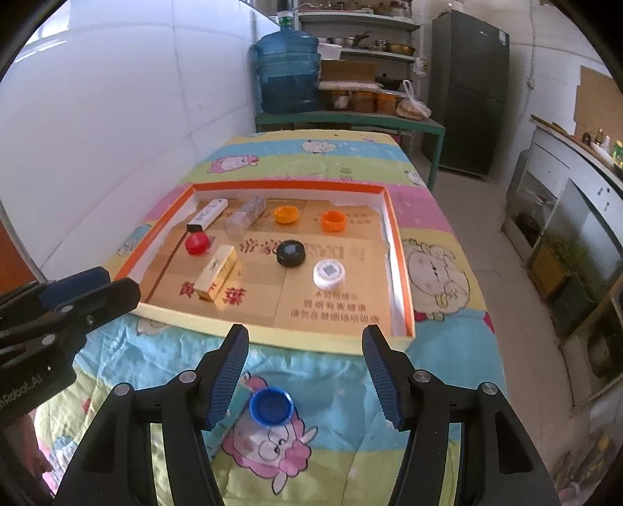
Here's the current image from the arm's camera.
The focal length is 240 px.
Which one is more in the foreground, the shallow orange-rimmed cardboard tray seen at column 398, row 248 or the surface at column 372, row 449? Answer in a sentence.
The surface at column 372, row 449 is closer.
Depth-wise, which is further back, the surface at column 267, row 190 or the surface at column 265, row 251? Answer in a sentence.
My answer is the surface at column 267, row 190.
From the camera, how far is the surface at column 274, row 288? Round it. Tell me briefly.
Roughly 0.23 meters from the viewpoint.
Say the depth of the surface at column 432, row 175. Round it. Answer in a sentence.
Its depth is about 0.95 meters.
How far does the camera sit from the surface at column 310, row 190? Round it. Tell me briefly.
About 0.33 meters from the camera.
